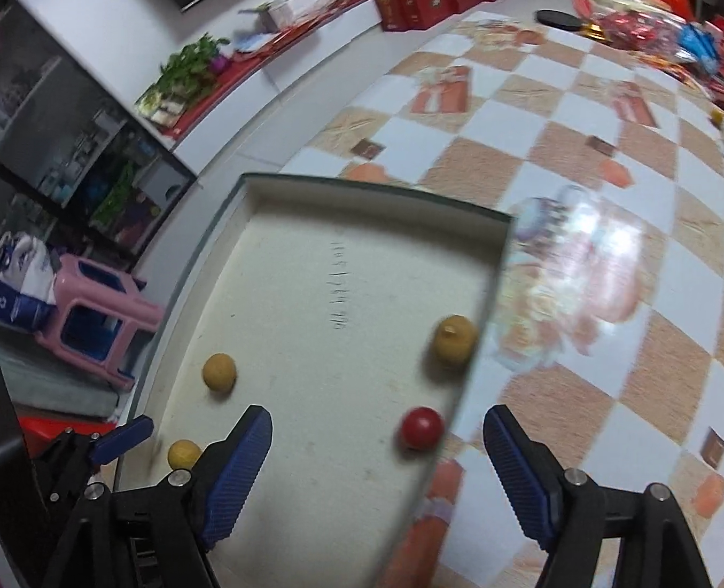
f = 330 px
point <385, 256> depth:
211 mm
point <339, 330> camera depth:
200 mm
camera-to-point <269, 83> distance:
1275 mm
